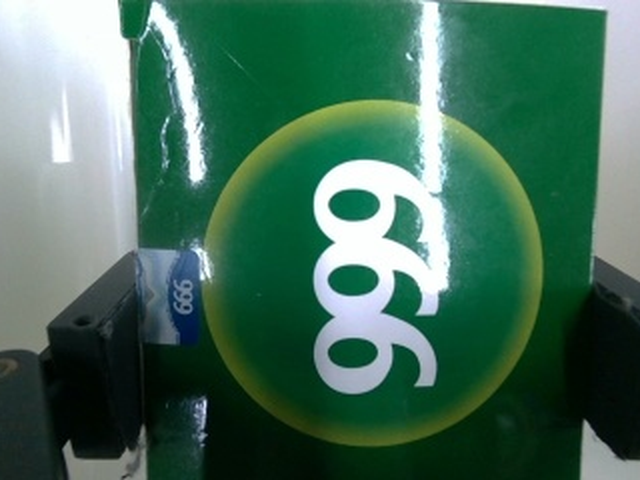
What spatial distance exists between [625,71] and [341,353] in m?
0.24

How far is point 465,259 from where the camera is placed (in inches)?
2.53

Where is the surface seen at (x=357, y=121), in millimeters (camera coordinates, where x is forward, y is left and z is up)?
(62, -5, 17)

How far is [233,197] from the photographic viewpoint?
0.206 feet

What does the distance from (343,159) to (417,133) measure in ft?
0.04

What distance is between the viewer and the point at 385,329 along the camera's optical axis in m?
0.06

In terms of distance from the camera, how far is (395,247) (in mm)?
63

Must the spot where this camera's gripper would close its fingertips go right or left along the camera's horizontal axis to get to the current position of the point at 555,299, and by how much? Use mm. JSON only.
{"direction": "right", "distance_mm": 28}

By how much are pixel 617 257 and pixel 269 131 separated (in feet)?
0.76

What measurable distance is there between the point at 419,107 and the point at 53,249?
0.17 metres

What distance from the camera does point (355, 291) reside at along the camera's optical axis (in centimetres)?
6.4

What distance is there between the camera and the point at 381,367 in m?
0.07

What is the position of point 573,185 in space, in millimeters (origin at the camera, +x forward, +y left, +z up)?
(65, -38, 8)

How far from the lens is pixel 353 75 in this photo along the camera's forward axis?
6.1 cm

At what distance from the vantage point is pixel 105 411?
0.204 ft

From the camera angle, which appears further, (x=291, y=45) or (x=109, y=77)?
(x=109, y=77)

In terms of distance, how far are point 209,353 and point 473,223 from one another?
44 millimetres

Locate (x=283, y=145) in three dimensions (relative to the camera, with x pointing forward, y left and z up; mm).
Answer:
(62, 5, 14)

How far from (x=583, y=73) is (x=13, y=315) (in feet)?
0.67

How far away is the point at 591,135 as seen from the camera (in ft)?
0.21

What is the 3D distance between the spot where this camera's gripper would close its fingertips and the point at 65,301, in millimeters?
130

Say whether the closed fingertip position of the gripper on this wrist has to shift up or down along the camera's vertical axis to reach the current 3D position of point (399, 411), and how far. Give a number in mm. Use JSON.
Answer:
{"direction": "down", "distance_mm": 19}

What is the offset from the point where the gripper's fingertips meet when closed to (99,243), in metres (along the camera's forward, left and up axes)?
(0.064, 0.098, 0.005)

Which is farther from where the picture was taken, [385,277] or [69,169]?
[69,169]

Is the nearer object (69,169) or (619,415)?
(619,415)
